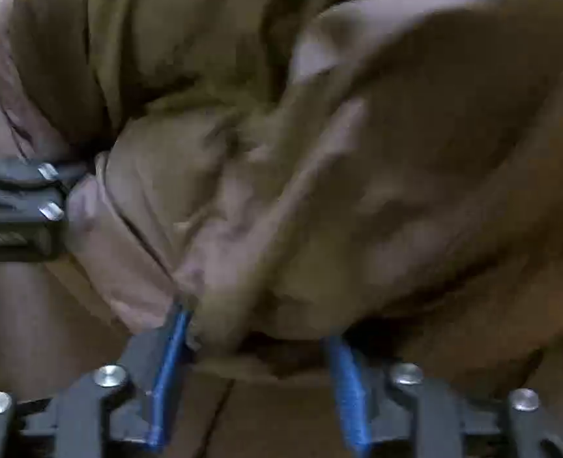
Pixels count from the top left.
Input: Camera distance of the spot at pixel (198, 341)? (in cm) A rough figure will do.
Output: I'd say 11 cm.
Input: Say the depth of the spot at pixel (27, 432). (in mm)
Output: That's 63 mm.
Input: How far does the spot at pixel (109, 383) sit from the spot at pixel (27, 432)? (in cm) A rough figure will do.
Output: Close to 2 cm.
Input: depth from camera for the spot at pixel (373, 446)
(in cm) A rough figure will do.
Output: That's 7 cm.
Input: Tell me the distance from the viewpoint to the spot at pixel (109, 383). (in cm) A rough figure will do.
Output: Approximately 8 cm.
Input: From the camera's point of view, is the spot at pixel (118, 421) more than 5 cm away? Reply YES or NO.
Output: YES
